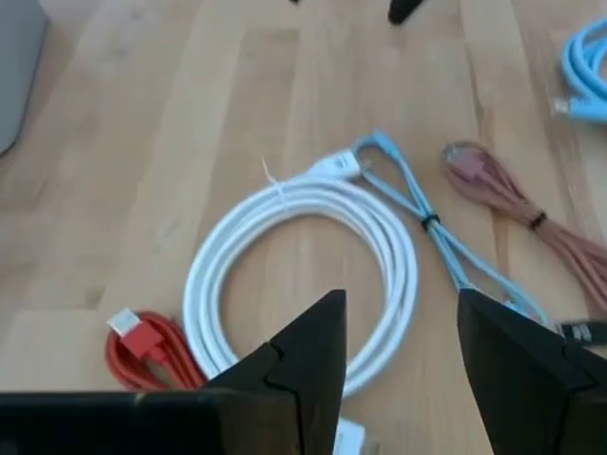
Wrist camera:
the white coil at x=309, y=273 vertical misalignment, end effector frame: 0.052 m down
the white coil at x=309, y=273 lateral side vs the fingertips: left
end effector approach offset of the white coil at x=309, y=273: 0.126 m
